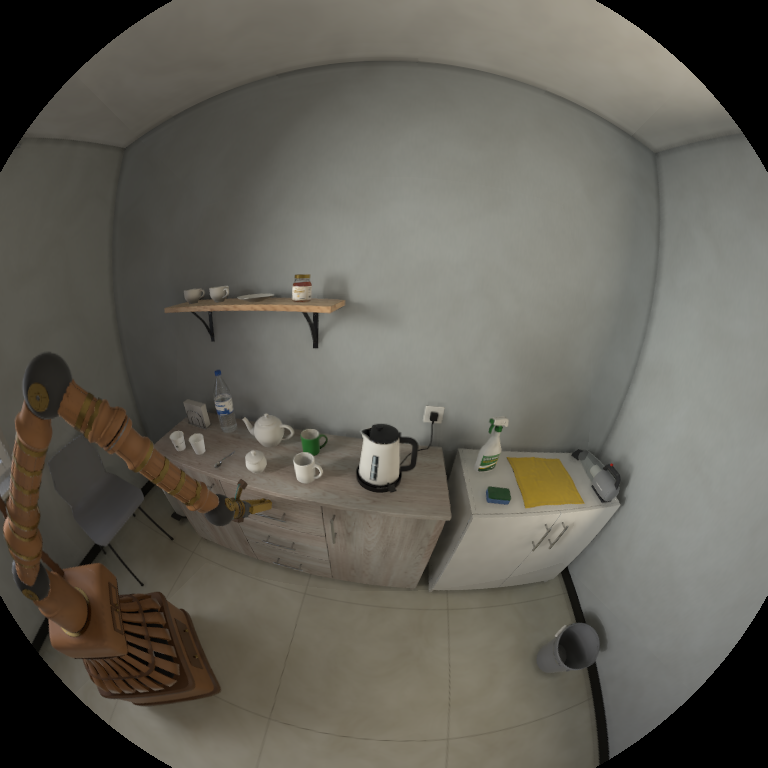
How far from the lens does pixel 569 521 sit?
831 mm

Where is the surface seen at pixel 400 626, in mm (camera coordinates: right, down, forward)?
(87, 1275, 973)

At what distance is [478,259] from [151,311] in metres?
1.700

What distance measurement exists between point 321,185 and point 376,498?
1205 mm

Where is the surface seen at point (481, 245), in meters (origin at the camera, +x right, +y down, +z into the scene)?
(0.365, -0.519, 0.850)

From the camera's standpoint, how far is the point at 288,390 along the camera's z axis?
1174mm

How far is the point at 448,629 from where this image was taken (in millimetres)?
946

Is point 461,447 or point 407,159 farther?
point 461,447

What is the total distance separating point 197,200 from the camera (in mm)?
813

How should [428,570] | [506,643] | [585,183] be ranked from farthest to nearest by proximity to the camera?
[428,570]
[506,643]
[585,183]

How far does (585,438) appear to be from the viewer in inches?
45.06

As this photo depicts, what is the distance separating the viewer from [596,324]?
90.4cm

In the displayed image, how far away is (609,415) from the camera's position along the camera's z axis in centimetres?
107.5

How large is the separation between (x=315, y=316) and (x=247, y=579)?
4.950ft

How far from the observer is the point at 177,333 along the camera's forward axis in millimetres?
1103

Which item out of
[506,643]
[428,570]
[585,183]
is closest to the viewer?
[585,183]

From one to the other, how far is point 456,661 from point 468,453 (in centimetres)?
114.6

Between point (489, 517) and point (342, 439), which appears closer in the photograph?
point (489, 517)

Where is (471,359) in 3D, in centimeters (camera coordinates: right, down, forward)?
(35.8, -10.0, 103.8)

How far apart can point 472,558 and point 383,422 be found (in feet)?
2.495

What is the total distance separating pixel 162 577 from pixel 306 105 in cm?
258.8

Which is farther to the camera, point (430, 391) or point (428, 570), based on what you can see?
point (428, 570)

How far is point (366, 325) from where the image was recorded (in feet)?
3.350
